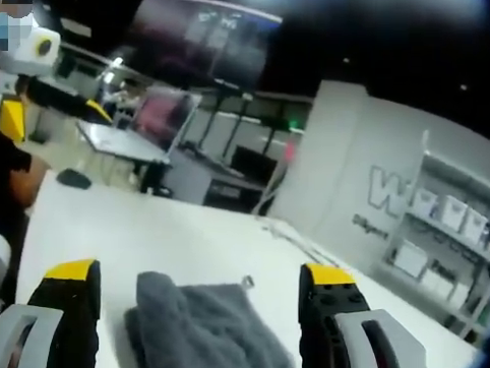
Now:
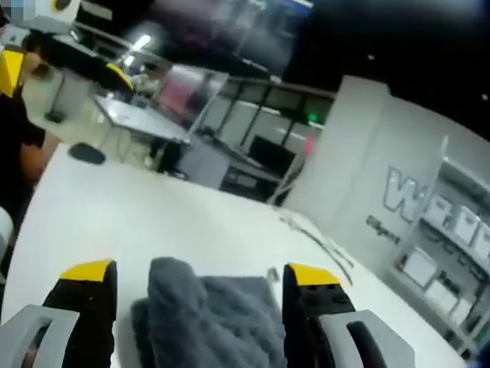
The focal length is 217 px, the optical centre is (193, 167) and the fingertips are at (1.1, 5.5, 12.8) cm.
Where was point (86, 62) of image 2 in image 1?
[69, 101]
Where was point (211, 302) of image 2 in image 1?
[191, 307]
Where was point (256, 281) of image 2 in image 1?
[231, 287]
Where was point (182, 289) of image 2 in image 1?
[164, 297]
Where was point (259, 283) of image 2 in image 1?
[234, 289]
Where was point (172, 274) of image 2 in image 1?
[155, 285]
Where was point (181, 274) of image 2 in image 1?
[163, 285]
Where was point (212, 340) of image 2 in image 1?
[193, 337]
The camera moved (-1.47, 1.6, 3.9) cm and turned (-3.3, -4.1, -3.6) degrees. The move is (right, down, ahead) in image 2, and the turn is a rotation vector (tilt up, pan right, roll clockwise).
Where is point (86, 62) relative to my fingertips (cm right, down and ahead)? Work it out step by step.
Same point in image 1: (69, 101)
Lens distortion: too large to triangulate
Depth by eye ≈ 22.5 cm
Right of the camera ≈ -13.3 cm
Down from the camera ≈ -13.2 cm
From the fingertips = (right, down, depth) − fingertips = (-13.3, -13.2, 22.5) − (1.1, 5.5, 12.8) = (-14.4, -18.7, 9.7) cm
Is that point where the fingertips would close? no
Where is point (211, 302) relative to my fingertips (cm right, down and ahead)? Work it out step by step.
Same point in image 1: (191, 307)
Lens distortion: too large to triangulate
Depth by eye ≈ 18.6 cm
Right of the camera ≈ 1.9 cm
Down from the camera ≈ 13.5 cm
From the fingertips = (right, down, depth) − fingertips = (1.9, 13.5, 18.6) − (1.1, 5.5, 12.8) = (0.8, 8.0, 5.8) cm
Is that point where the fingertips would close? no
